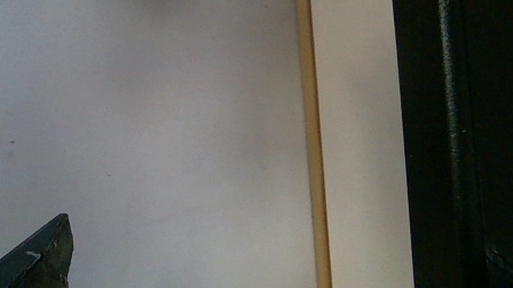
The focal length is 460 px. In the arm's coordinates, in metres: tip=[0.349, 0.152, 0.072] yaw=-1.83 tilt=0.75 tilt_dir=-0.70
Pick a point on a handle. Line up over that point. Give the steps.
Handle: at (313, 125)
Where the gripper would land: (128, 209)
Error right in the picture ≈ 0.098 m
Error up in the picture ≈ 0.047 m
Picture right, in the arm's axes = (cos(yaw), sin(yaw)) = (cos(-1.83), sin(-1.83)) = (-0.256, -0.967)
Picture up, in the arm's axes = (-sin(yaw), cos(yaw)) = (0.967, -0.256)
Move = error right × picture right + error up × picture up = 0.098 × (-0.256, -0.967) + 0.047 × (0.967, -0.256) = (0.020, -0.107) m
Target = tip + move = (0.349, 0.152) + (0.020, -0.107) = (0.369, 0.045) m
Length of the move = √(0.020² + (-0.107)²) = 0.109 m
Lined up before the move (within 0.02 m)? 0.109 ≥ 0.02, so no
